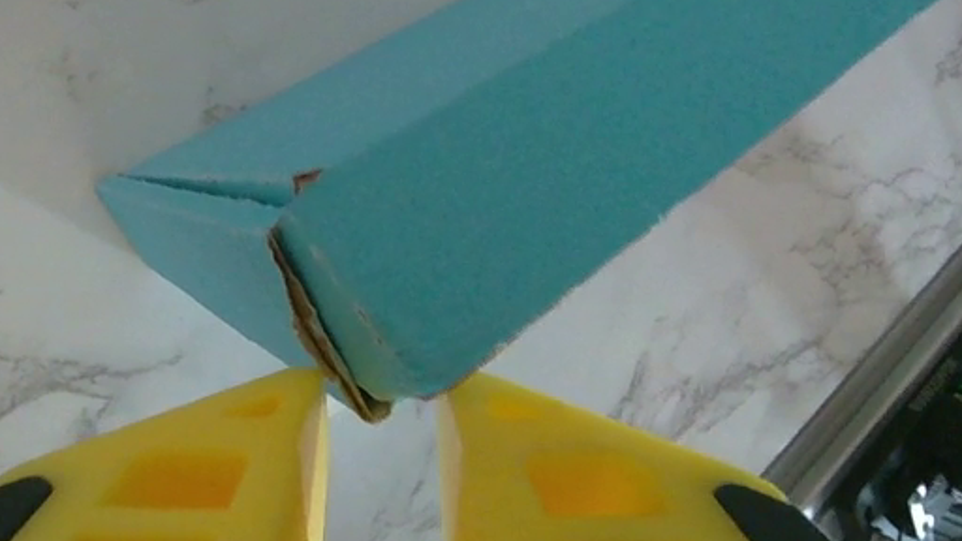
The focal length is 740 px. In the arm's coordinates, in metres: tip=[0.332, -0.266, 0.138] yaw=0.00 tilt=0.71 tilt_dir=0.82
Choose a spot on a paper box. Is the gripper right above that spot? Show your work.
Paper box: pixel (386, 218)
Where the gripper would land: (384, 408)
Gap right in the picture ≈ -0.005 m
Gap up in the picture ≈ 0.025 m
Picture right, in the arm's axes = (cos(yaw), sin(yaw)) = (cos(0.00), sin(0.00)) = (1.000, 0.000)
Picture up, in the arm's axes = (-sin(yaw), cos(yaw)) = (0.000, 1.000)
Move = gap right * picture right + gap up * picture up = -0.005 * (1.000, 0.000) + 0.025 * (0.000, 1.000) = (-0.005, 0.025) m
Goal = tip + move = (0.332, -0.266) + (-0.005, 0.025) = (0.327, -0.241) m
Length of the move = sqrt((-0.005)^2 + 0.025^2) = 0.025 m
Lined up (within 0.02 m)? 0.025 >= 0.02, so no
